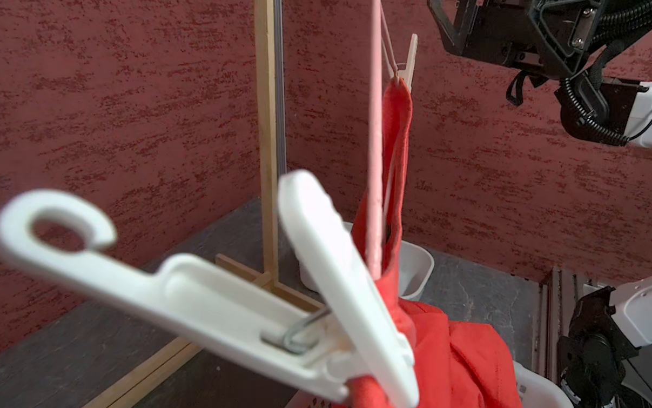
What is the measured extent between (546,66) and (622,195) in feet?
1.725

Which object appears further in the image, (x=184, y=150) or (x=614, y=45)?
(x=184, y=150)

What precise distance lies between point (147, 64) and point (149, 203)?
233 mm

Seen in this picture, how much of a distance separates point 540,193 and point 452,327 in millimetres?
441

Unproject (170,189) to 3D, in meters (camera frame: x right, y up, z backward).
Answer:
(-0.299, 0.025, -0.766)

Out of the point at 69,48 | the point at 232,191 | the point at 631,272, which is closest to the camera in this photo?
the point at 69,48

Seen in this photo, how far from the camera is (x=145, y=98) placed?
67.5 cm

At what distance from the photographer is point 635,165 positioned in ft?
1.994

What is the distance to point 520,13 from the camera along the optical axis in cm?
32.8

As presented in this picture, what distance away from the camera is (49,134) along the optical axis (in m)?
0.570

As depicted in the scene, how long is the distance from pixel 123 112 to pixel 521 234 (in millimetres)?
798

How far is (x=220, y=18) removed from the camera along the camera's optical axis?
2.542 ft

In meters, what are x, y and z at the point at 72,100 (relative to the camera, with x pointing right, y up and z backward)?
(-0.359, 0.138, -0.582)

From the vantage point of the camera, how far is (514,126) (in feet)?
2.282

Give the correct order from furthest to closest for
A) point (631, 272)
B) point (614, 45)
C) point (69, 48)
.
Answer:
point (631, 272)
point (69, 48)
point (614, 45)

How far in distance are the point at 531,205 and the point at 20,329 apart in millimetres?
919

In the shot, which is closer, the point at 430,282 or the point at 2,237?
the point at 2,237

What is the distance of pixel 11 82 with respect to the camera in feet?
1.702

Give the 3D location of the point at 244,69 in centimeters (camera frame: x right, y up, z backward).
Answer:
(-17.8, 28.3, -86.8)

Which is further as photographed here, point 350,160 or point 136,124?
point 350,160

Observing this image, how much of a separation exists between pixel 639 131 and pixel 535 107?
362mm

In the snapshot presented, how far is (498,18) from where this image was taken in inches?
13.63

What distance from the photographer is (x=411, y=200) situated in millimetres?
878
